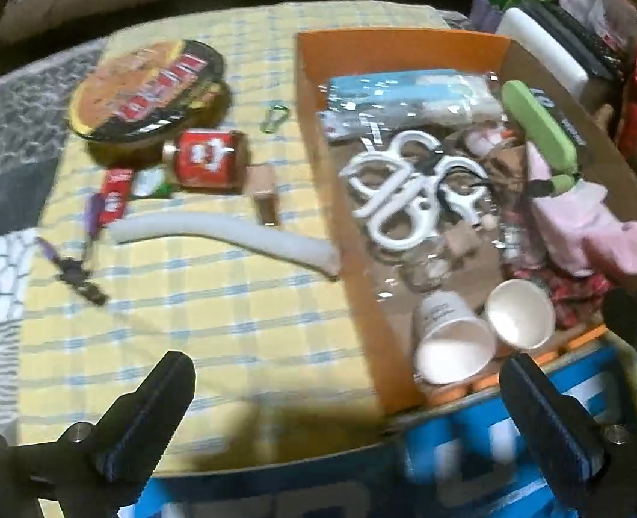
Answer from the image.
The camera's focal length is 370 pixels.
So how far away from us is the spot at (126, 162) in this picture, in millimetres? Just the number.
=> 314
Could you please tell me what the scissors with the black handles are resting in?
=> The scissors' handles are white; they're in an orange-brown box.
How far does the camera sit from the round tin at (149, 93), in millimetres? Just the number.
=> 296
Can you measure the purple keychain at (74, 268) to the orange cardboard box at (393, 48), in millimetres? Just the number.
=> 335
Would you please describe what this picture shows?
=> A black gripper is over a yellow checked cloth holding a round tin, a small red container, a curved white tube and other small items, beside an open box with scissors, paper cups and assorted odds and ends.
